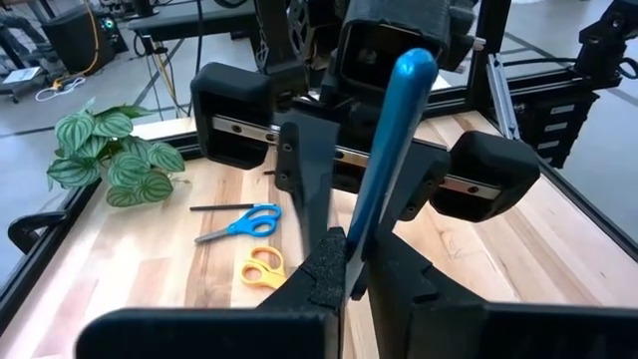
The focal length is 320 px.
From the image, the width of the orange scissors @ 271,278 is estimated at 53mm.
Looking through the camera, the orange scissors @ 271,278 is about 380mm away.
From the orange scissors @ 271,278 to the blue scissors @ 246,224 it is 102mm.
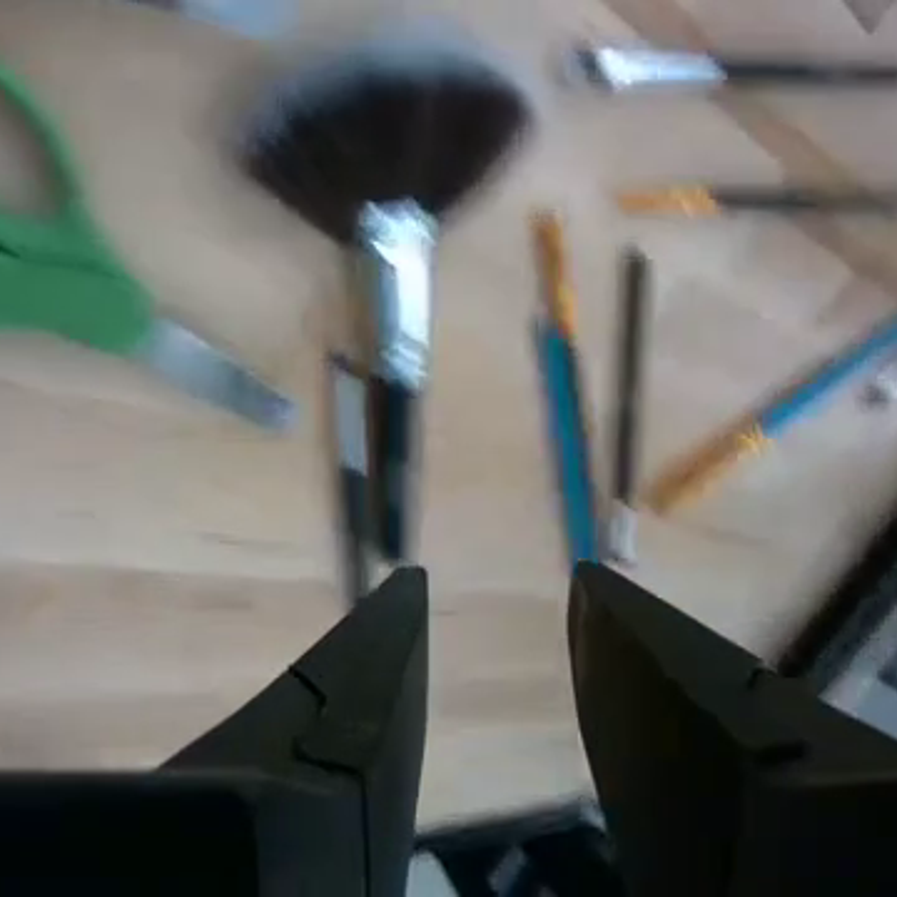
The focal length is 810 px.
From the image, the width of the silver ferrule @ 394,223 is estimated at 16mm.
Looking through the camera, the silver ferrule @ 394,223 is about 187mm away.
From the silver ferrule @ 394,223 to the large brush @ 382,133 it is 20mm.
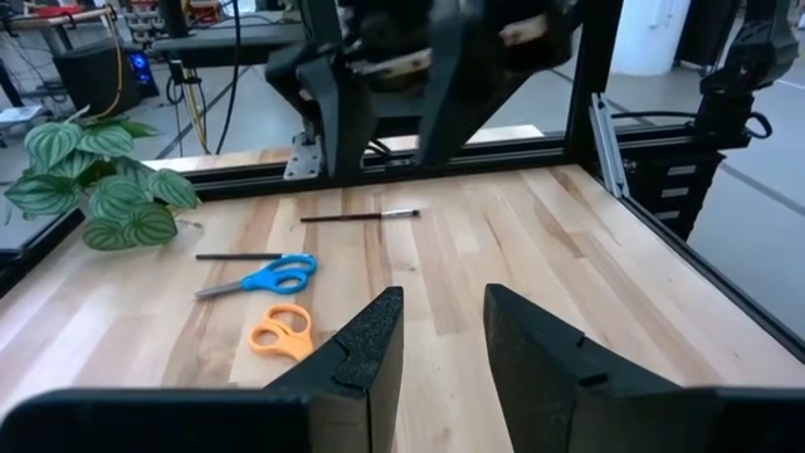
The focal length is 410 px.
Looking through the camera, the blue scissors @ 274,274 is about 428mm away.
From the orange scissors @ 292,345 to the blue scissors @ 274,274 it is 105mm.
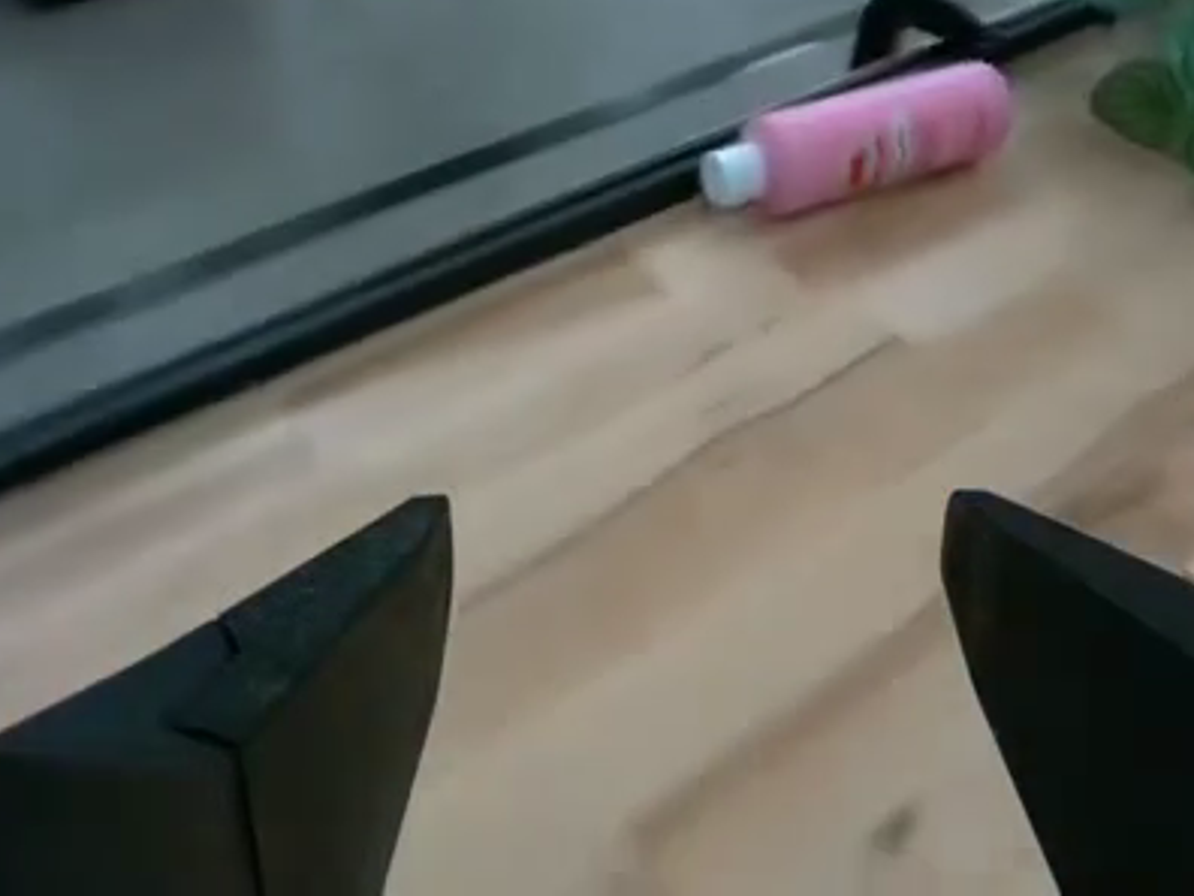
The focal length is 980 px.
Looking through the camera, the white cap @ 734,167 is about 463mm away.
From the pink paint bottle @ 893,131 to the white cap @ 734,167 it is 82mm.
